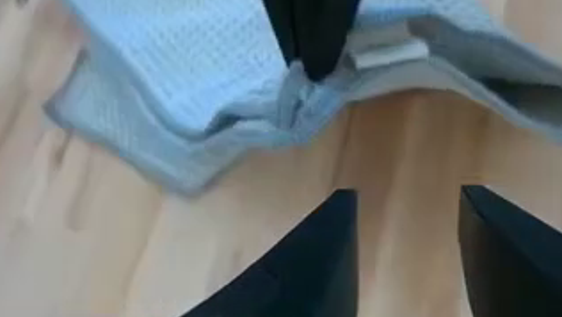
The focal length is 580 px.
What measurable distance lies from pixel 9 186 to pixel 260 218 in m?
0.17

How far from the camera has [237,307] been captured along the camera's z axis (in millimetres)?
65

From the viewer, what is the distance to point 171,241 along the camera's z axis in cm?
33.8

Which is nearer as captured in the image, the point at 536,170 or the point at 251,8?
the point at 536,170

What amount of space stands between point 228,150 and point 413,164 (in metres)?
0.11

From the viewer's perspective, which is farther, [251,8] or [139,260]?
[251,8]

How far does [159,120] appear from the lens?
14.41 inches

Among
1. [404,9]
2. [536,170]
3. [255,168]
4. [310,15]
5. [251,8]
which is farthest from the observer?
[251,8]

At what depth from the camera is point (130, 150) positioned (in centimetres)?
36.7

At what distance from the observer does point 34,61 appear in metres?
0.42

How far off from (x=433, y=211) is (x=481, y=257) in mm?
217

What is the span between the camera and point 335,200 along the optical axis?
0.10 meters

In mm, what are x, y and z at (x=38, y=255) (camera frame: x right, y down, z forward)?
(-139, 55, 360)

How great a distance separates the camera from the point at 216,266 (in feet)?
1.07

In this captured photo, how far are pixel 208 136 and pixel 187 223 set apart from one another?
51mm

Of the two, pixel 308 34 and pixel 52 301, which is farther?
pixel 52 301

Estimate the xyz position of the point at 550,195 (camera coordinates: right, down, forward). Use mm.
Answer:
(139, 19, 285)

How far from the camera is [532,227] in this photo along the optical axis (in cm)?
8.3

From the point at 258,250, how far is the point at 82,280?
0.340 ft

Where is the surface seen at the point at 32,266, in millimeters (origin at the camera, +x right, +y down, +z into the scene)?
(-142, 61, 358)

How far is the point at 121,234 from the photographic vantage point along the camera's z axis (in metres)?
0.35

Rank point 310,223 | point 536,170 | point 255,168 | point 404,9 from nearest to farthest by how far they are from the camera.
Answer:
point 310,223, point 404,9, point 536,170, point 255,168
